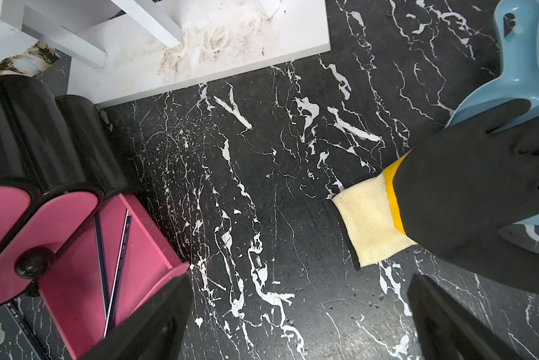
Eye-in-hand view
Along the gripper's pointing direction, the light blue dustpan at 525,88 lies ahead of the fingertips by seventeen centimetres.
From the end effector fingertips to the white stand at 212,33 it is thirty-six centimetres.
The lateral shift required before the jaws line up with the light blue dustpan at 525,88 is twenty-two centimetres to the right.
